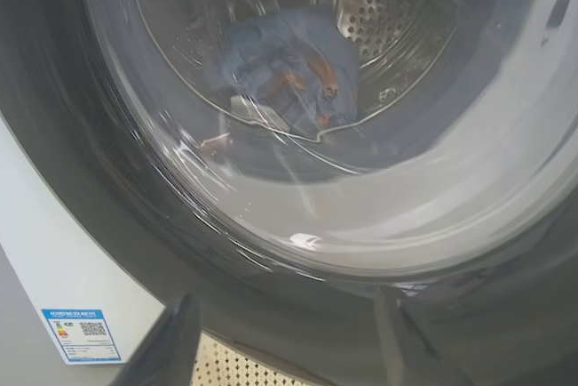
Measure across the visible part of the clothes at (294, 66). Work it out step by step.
Physical span ~ 14.0 cm
Opposite edges: (218, 45), (358, 84)
Apparent span = sqrt((358 - 218)**2 + (84 - 45)**2) = 145 px
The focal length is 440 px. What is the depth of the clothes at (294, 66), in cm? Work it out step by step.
Depth = focal length * physical span / apparent span = 440 * 14.0 / 145 = 42.5 cm
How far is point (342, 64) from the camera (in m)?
0.432
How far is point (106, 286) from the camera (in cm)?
42.9
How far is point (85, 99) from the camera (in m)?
0.285
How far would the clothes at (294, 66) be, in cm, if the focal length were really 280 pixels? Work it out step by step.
Depth = focal length * physical span / apparent span = 280 * 14.0 / 145 = 27.0 cm
